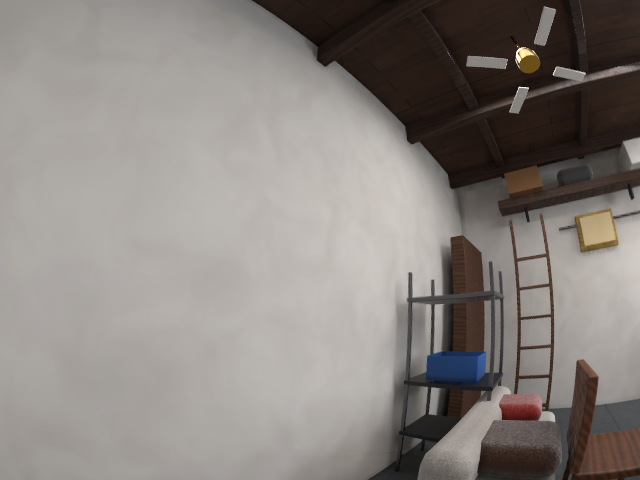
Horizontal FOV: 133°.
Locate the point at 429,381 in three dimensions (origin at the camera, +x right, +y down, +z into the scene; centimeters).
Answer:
(75.0, 97.0, 161.0)

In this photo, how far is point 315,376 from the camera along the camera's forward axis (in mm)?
1265

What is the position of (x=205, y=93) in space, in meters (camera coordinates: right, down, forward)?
(-0.530, -0.678, 1.073)

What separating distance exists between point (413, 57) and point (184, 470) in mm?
2905

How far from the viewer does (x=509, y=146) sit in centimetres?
265.4

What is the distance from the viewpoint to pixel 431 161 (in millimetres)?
3060

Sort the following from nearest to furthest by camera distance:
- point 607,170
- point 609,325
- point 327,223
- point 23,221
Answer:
point 23,221, point 327,223, point 609,325, point 607,170

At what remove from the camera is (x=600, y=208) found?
2.085 metres

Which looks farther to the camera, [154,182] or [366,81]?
[366,81]

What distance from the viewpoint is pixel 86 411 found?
53.9 cm

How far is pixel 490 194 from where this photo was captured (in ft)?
10.791

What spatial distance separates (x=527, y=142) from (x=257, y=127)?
312.1 centimetres

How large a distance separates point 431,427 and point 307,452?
104.0 cm

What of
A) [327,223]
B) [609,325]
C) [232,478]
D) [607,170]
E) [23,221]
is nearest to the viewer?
[23,221]

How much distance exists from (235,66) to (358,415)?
2123 millimetres

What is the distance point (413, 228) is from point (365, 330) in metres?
1.103

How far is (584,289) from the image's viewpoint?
2108mm

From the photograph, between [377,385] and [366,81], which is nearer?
[377,385]

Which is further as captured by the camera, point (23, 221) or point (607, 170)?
point (607, 170)

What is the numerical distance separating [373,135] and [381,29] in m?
0.871

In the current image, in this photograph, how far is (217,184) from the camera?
1.073 meters

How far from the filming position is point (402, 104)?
2.354 meters

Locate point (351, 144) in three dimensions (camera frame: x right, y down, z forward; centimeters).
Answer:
(22.0, -66.8, 183.6)
